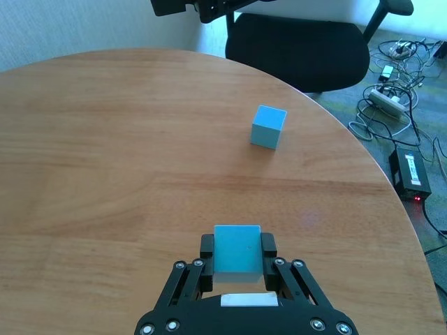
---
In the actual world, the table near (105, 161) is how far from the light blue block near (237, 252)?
Roughly 19.0 cm in a straight line.
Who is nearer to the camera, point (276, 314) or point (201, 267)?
Point (276, 314) sits closer.
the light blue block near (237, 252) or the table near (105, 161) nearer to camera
The light blue block is closer to the camera.
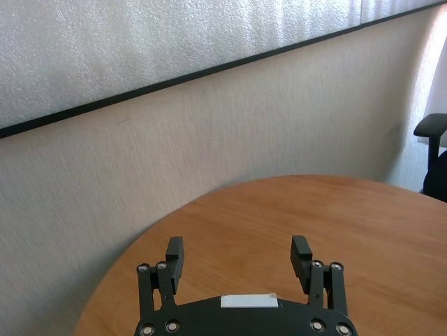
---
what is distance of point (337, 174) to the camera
That's 92.7 cm.
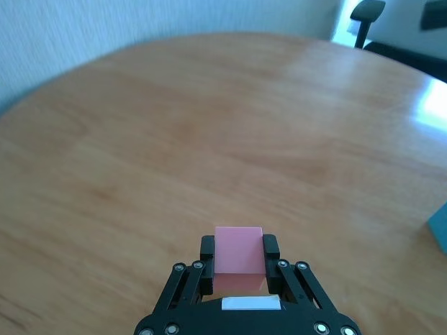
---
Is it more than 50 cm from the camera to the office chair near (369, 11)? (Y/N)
Y
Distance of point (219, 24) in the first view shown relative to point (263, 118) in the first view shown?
That's roughly 129.9 cm.
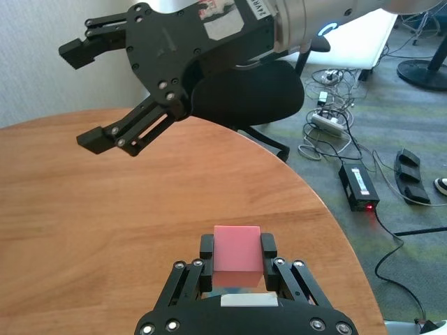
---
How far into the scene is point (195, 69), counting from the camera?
Roughly 18.1 cm from the viewpoint.
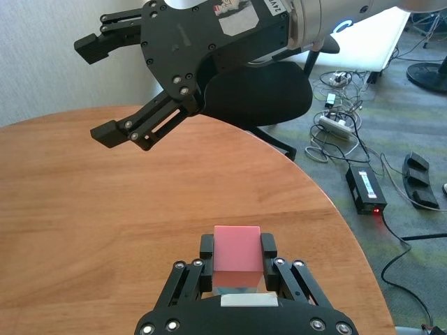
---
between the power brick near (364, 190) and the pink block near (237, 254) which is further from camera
The power brick is farther.
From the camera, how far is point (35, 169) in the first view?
That's 28.1 cm.
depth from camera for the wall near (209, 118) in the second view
Depth: 54.7 cm.
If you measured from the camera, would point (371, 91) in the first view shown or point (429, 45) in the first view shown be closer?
Point (371, 91) in the first view shown is nearer the lens.
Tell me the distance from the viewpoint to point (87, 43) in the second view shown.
Roughly 36.5 cm from the viewpoint.
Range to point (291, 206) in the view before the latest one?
It's roughly 31.1 cm from the lens.
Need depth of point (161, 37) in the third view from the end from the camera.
Roughly 47.9 cm from the viewpoint.
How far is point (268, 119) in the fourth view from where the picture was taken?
Somewhere near 110.2 cm.
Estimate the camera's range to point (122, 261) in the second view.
Approximately 45.3 cm.
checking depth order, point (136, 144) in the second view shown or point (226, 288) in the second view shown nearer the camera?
Point (226, 288) in the second view shown, it seems.
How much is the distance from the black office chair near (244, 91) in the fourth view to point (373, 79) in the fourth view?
They're about 144.8 cm apart.
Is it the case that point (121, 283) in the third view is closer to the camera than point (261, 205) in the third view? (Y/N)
Y
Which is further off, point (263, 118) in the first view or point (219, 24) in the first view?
Point (219, 24) in the first view sits farther back.
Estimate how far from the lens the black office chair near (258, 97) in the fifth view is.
I'd say 106.3 cm.
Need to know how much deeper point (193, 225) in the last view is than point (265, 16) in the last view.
Looks like 11.7 cm.
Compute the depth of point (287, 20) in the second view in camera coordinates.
Maybe 56.1 cm.
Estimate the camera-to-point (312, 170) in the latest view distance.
Somewhere near 137.1 cm.
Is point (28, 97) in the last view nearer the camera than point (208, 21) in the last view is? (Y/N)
N
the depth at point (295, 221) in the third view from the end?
Maybe 23.2 cm.
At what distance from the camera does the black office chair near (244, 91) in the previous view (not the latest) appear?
I'd estimate 108.3 cm.
